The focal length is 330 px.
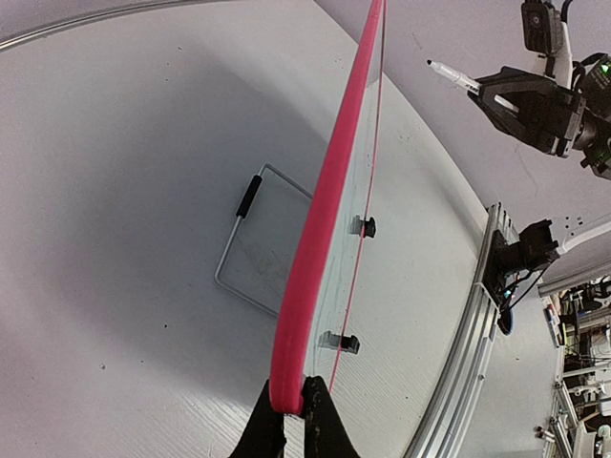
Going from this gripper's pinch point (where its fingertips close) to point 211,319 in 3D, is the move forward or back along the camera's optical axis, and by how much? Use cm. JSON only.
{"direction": "forward", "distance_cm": 18.9}

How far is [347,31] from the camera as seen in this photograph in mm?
716

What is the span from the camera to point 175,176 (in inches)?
12.48

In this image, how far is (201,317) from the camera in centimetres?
27.8

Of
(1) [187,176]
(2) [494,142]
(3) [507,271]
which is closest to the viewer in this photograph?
(1) [187,176]

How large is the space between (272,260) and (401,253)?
219mm

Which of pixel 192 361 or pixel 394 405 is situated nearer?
pixel 192 361

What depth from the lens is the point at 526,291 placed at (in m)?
0.68

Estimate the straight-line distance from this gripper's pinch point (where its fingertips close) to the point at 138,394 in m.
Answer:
0.20

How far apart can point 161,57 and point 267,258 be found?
296 mm

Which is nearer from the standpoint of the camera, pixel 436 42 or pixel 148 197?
pixel 148 197

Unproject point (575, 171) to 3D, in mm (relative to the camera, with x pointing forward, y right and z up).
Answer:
(566, 656, 122)

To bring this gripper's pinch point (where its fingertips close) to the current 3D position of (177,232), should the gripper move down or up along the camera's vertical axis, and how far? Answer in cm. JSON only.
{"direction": "up", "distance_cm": 4.3}

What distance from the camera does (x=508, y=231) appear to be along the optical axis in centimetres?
71.5

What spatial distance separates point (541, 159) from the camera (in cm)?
61.1

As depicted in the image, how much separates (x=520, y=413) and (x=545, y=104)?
2.105ft

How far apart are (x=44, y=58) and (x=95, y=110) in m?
0.11

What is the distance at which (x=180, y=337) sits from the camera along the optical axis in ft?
0.86

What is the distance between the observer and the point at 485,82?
0.750ft

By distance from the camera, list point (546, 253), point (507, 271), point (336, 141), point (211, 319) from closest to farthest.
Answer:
point (336, 141) < point (211, 319) < point (546, 253) < point (507, 271)

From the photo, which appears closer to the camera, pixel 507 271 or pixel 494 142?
pixel 507 271

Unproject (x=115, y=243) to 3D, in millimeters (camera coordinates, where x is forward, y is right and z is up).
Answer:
(260, -162, -19)

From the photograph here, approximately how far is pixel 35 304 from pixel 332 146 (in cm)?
26.7

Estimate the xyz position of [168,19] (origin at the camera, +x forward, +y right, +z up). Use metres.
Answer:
(0.401, -0.196, 0.309)

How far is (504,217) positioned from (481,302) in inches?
12.60

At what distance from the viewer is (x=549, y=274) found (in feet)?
2.46

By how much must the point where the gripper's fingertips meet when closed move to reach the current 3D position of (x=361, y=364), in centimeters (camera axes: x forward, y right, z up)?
(25.6, 7.4, -11.3)
